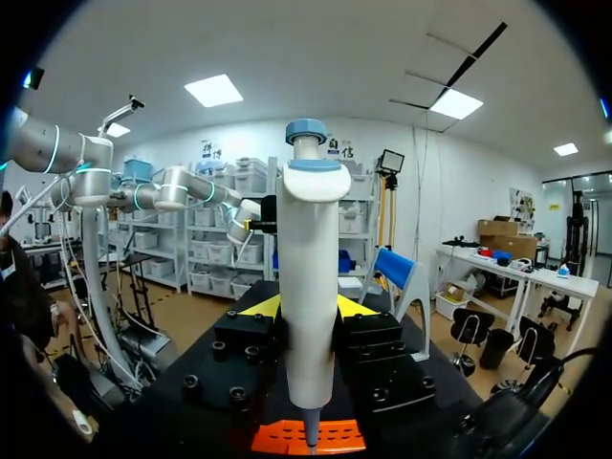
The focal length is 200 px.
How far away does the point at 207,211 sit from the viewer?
232.8 cm

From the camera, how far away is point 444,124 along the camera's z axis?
2.35 m

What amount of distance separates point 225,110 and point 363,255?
2.87 metres

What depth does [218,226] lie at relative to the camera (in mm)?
2343

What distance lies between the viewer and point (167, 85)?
4.971ft

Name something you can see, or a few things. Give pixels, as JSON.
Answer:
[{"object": "pipette", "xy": [312, 286]}]

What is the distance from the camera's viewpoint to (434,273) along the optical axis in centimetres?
264.2

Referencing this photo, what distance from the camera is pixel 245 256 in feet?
7.51

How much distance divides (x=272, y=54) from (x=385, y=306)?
213.1 centimetres

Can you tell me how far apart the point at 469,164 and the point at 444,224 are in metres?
1.25

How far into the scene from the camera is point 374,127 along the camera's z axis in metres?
2.67

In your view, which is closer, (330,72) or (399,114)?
(330,72)

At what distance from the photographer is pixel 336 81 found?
6.031 feet

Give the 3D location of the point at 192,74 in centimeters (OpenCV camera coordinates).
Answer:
(-127.6, -162.3, 145.7)

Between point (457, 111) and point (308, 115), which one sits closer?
point (457, 111)

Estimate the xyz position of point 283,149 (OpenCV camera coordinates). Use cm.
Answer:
(-38.0, -105.7, 274.5)

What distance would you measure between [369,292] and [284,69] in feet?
6.96

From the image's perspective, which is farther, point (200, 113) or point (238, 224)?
point (200, 113)
